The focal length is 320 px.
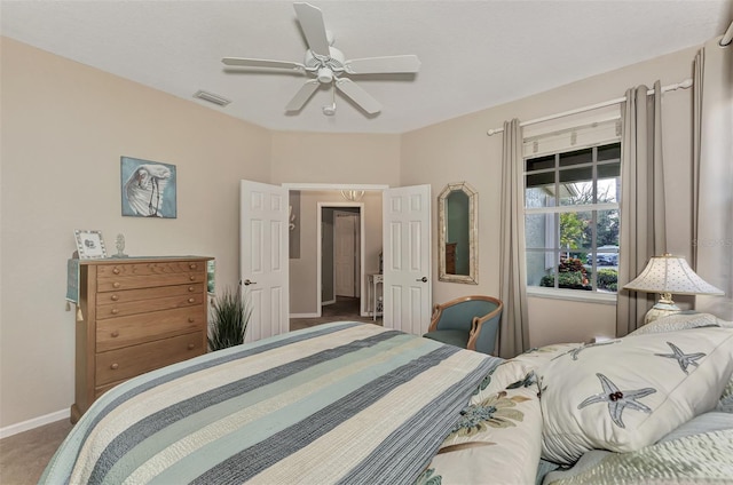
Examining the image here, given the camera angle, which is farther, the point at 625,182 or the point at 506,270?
the point at 506,270

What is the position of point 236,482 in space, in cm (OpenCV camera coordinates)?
(-32, 58, 79)

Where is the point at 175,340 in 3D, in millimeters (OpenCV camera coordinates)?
(-1612, 828, 2746)

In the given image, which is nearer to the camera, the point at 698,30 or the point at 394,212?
the point at 698,30

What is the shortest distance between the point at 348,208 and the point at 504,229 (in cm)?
451

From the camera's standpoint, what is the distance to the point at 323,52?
197 centimetres

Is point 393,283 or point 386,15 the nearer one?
point 386,15

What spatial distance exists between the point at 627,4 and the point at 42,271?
4.41 meters

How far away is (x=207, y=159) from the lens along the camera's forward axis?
3547 mm

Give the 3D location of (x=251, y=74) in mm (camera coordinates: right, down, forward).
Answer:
(-1001, -1459, 2824)

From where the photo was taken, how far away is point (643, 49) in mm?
2443

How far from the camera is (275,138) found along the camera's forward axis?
4.20m

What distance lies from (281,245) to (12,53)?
266 centimetres

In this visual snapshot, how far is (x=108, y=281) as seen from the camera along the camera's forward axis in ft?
7.79

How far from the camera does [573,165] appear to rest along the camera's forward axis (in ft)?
10.1

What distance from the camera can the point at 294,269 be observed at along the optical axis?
19.5 ft

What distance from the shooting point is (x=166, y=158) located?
3.20 m

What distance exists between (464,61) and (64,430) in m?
4.13

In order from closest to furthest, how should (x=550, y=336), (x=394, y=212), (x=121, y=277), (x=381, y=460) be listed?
(x=381, y=460)
(x=121, y=277)
(x=550, y=336)
(x=394, y=212)

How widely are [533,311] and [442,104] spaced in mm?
2305

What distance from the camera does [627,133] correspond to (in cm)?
258

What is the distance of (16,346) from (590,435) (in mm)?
3482

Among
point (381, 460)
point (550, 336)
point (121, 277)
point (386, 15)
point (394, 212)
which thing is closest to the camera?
point (381, 460)
